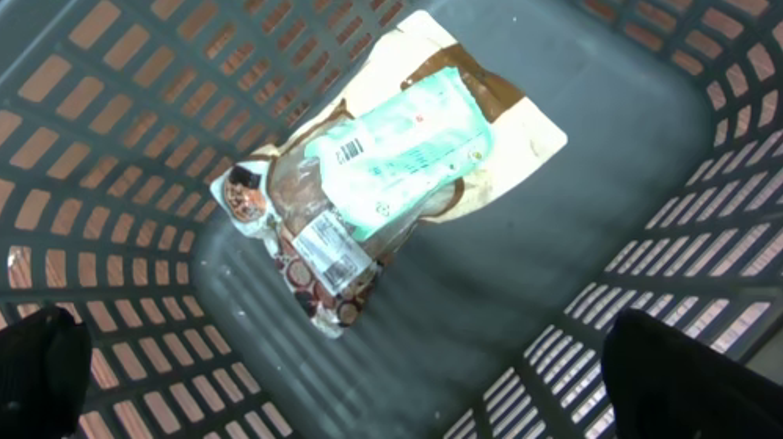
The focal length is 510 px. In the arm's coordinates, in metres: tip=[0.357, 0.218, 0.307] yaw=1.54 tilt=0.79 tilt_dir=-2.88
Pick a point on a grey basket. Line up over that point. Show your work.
Grey basket: pixel (702, 143)
Where the gripper would land: (435, 321)
Gap right in the picture ~ 0.177 m
Gap up in the picture ~ 0.111 m
Picture right, in the arm's axes = (cos(yaw), sin(yaw)) = (cos(1.54), sin(1.54)) = (0.031, 1.000)
Picture up, in the arm's axes = (-sin(yaw), cos(yaw)) = (-1.000, 0.031)
Move = gap right * picture right + gap up * picture up = 0.177 * (0.031, 1.000) + 0.111 * (-1.000, 0.031) = (-0.106, 0.180) m
Target = tip + move = (0.357, 0.218) + (-0.106, 0.180) = (0.251, 0.398) m
Length of the move = sqrt((-0.106)**2 + 0.180**2) = 0.209 m
Lined up before moving (within 0.02 m)? 0.209 >= 0.02, so no
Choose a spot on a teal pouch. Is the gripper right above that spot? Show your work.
Teal pouch: pixel (411, 145)
Where the gripper would land: (435, 321)
Gap right in the picture ~ -0.008 m
Gap up in the picture ~ 0.117 m
Picture right, in the arm's axes = (cos(yaw), sin(yaw)) = (cos(1.54), sin(1.54)) = (0.031, 1.000)
Picture up, in the arm's axes = (-sin(yaw), cos(yaw)) = (-1.000, 0.031)
Move = gap right * picture right + gap up * picture up = -0.008 * (0.031, 1.000) + 0.117 * (-1.000, 0.031) = (-0.117, -0.004) m
Target = tip + move = (0.357, 0.218) + (-0.117, -0.004) = (0.240, 0.214) m
Length of the move = sqrt((-0.117)**2 + (-0.004)**2) = 0.117 m
Lined up (within 0.02 m)? 0.117 >= 0.02, so no
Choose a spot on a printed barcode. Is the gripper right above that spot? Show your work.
Printed barcode: pixel (349, 152)
Where the gripper would land: (435, 321)
Gap right in the picture ~ -0.048 m
Gap up in the picture ~ 0.110 m
Picture right, in the arm's axes = (cos(yaw), sin(yaw)) = (cos(1.54), sin(1.54)) = (0.031, 1.000)
Picture up, in the arm's axes = (-sin(yaw), cos(yaw)) = (-1.000, 0.031)
Move = gap right * picture right + gap up * picture up = -0.048 * (0.031, 1.000) + 0.110 * (-1.000, 0.031) = (-0.111, -0.045) m
Target = tip + move = (0.357, 0.218) + (-0.111, -0.045) = (0.246, 0.173) m
Length of the move = sqrt((-0.111)**2 + (-0.045)**2) = 0.120 m
Lined up (within 0.02 m)? 0.120 >= 0.02, so no
